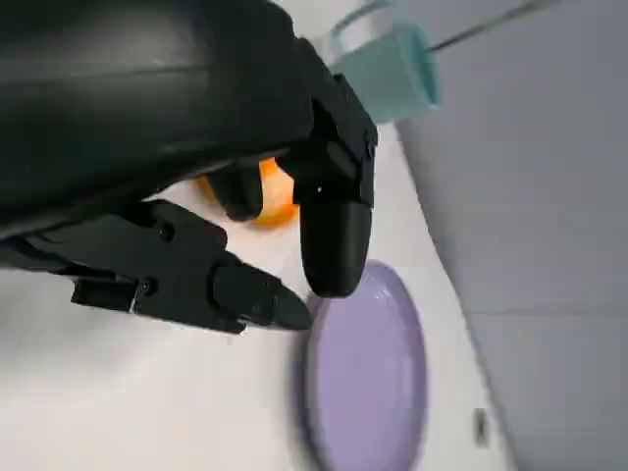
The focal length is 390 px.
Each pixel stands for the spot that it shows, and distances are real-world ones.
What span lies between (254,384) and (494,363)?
1.695 ft

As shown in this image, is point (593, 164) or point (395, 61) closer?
point (395, 61)

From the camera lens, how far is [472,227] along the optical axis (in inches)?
22.43

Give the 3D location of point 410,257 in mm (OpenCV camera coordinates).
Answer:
(119, 27, 506)

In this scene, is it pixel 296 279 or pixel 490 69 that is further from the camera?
pixel 490 69

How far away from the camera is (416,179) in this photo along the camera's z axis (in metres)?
0.588

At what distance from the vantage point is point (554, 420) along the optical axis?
2.014 ft

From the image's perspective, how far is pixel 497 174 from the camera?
20.80 inches

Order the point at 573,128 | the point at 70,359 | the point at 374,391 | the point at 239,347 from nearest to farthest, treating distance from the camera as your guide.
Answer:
1. the point at 70,359
2. the point at 239,347
3. the point at 374,391
4. the point at 573,128

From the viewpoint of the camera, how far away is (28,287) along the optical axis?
6.43 inches

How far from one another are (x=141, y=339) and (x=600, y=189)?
53.2 centimetres

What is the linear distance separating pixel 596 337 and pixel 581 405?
126 mm

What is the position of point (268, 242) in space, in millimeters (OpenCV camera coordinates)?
(-38, 4, 289)

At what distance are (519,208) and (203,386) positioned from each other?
47.7 centimetres

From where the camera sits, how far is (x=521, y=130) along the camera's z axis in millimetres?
495

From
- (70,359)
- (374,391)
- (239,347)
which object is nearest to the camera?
(70,359)

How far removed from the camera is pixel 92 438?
17.2 centimetres

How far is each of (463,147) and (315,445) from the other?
0.428 metres

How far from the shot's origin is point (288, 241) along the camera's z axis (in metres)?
0.308

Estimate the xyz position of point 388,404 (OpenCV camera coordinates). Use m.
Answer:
(0.067, 0.164, 0.375)

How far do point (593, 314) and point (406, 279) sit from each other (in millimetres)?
281

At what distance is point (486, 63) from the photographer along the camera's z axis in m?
0.488
